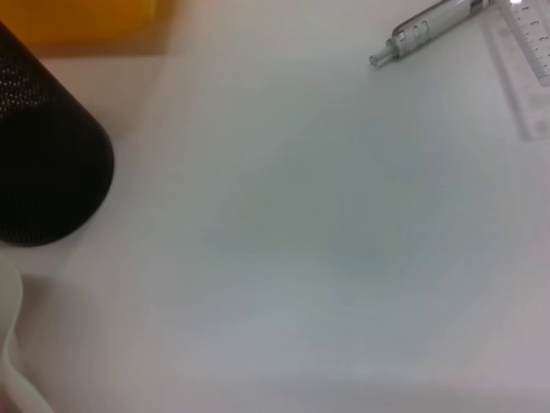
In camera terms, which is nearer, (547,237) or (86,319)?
(547,237)

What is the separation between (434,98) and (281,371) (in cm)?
14.5

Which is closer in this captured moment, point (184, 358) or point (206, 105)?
point (184, 358)

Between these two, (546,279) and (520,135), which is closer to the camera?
(546,279)

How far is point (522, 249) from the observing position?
0.22m

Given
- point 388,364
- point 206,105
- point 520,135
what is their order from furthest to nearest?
point 206,105 > point 520,135 > point 388,364

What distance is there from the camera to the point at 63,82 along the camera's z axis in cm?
29.8

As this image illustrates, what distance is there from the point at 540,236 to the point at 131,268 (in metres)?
0.18

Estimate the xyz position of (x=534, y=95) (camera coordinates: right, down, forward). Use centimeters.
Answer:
(12.2, -5.2, 24.4)

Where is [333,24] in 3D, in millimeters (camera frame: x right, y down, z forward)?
(34, -97, 278)

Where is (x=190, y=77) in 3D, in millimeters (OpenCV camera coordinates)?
(-42, -70, 283)

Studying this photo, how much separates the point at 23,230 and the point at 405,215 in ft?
0.57

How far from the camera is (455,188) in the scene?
235 mm

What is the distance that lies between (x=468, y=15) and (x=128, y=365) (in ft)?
0.76

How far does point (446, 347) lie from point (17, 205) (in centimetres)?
18.9

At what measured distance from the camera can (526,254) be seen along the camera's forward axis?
0.22m

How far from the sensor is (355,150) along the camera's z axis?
0.25m

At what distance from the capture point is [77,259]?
0.26 m

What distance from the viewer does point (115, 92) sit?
289mm

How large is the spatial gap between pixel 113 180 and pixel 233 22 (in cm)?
10.9

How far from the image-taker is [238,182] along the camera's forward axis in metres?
0.26

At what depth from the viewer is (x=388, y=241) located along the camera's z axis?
233 millimetres

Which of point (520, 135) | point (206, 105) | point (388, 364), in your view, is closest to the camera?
point (388, 364)
